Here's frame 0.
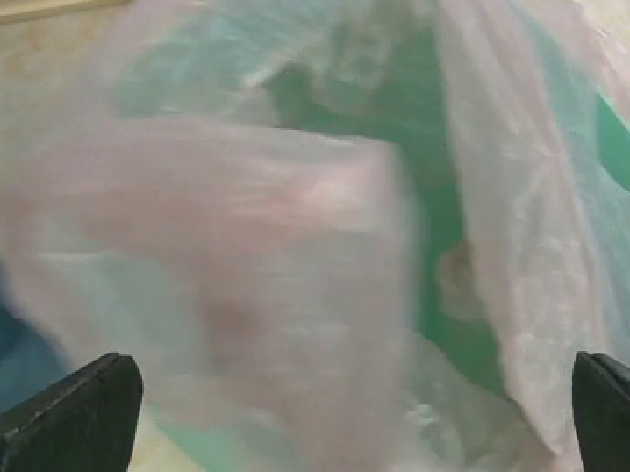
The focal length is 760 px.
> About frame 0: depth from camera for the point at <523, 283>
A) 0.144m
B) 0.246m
B)
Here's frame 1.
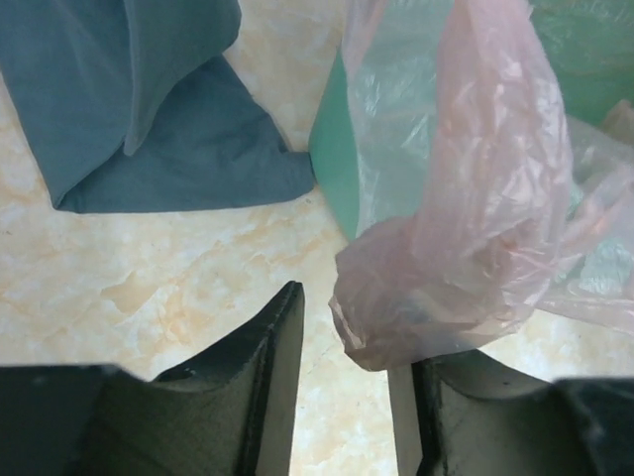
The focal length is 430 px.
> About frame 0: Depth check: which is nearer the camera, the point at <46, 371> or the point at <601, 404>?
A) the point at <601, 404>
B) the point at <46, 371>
A)
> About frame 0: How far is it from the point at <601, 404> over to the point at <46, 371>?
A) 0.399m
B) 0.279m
A)
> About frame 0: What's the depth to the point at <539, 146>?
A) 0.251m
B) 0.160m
A)
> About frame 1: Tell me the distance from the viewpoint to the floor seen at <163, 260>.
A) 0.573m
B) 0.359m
B)
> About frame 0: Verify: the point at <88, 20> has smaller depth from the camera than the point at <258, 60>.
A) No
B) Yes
A)
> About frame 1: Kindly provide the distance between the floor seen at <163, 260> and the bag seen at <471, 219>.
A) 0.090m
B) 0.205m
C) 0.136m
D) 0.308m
D)
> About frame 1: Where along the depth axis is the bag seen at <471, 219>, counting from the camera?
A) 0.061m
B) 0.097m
B)
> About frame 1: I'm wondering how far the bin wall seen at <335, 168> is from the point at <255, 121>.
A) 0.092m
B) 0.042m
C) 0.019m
A)
